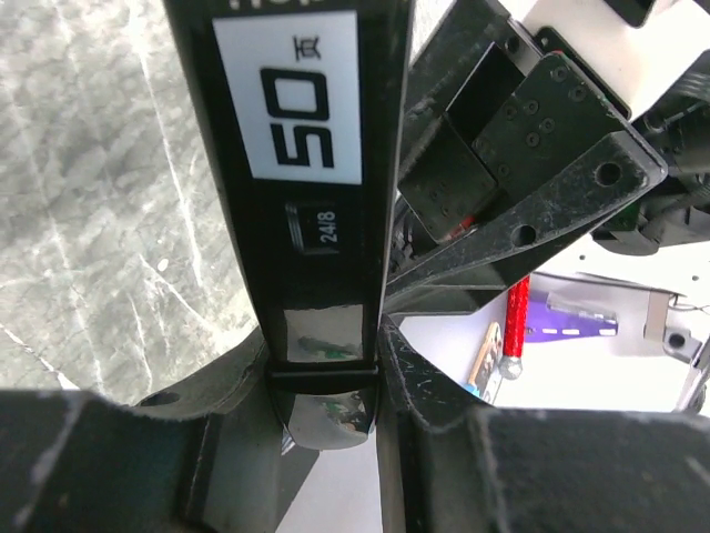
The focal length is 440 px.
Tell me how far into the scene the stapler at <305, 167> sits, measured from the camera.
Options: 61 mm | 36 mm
61 mm
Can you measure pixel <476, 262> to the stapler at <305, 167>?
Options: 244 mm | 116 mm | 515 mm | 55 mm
116 mm
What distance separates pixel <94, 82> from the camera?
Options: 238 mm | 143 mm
238 mm
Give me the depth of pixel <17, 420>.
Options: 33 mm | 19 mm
33 mm
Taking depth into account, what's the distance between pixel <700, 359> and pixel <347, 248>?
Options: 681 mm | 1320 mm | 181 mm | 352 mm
681 mm
